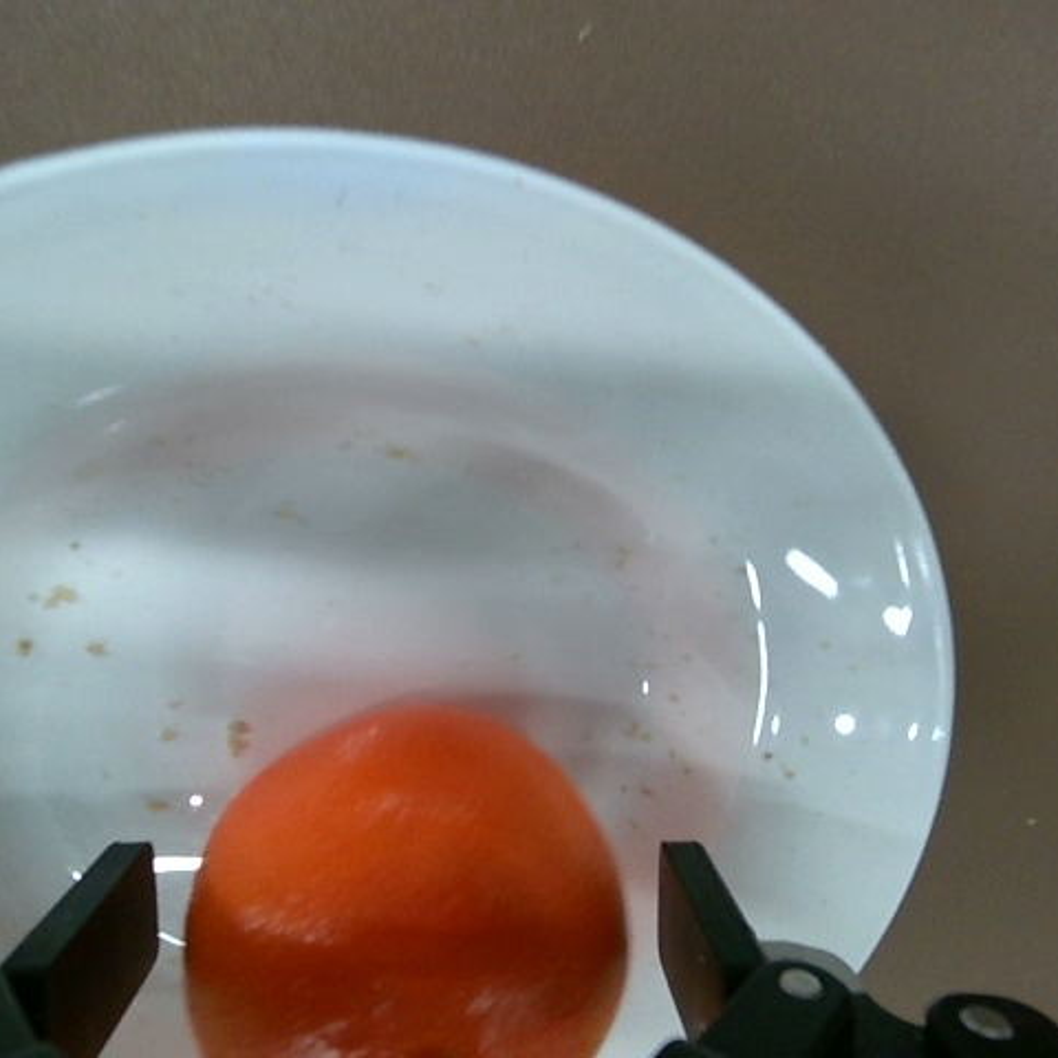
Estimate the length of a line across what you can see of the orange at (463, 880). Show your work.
True span ≈ 7.2 cm
Edge pixels: (197, 880), (618, 880)
Span in the image = 618 - 197 = 421 px
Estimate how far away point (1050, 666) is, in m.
0.198
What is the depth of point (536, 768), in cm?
15.5
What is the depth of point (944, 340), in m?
0.163
